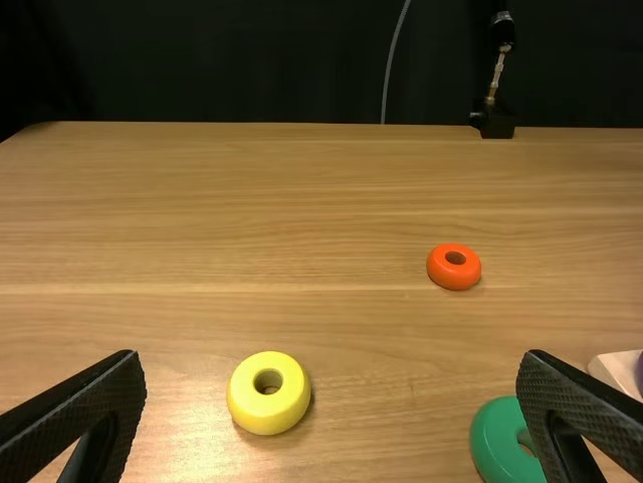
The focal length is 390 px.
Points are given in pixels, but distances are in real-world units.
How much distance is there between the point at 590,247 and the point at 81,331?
43.6 cm

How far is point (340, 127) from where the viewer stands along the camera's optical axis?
0.584 meters

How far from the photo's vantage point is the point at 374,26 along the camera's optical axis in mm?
596

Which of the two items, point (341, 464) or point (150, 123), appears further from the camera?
point (150, 123)

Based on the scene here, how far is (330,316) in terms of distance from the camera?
0.963 feet

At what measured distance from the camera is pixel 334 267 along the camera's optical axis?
0.337m

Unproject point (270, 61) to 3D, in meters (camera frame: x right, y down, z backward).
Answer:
(-0.086, -0.283, -0.623)

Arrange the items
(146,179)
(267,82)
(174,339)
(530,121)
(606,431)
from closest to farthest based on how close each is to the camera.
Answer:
(606,431) < (174,339) < (146,179) < (267,82) < (530,121)

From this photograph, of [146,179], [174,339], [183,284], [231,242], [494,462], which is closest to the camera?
[494,462]

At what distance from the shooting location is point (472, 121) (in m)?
0.587

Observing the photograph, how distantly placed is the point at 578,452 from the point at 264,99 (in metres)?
0.668

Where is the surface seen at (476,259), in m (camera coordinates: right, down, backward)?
(0.124, 0.016, -0.320)

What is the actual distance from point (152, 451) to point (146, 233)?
0.688ft

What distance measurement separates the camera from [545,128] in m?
0.601

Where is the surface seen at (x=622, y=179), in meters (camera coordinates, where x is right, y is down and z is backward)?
(0.364, -0.073, -0.475)

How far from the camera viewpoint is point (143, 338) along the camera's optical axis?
0.273m

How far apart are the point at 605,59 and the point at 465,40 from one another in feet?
0.787

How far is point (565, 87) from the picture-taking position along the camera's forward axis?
66.0cm

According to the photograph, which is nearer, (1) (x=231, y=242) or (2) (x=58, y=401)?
(2) (x=58, y=401)

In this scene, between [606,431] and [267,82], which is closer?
[606,431]

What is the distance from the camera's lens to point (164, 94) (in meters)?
0.652

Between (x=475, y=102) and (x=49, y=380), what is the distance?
616mm

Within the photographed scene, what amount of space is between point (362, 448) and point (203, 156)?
39.7 centimetres
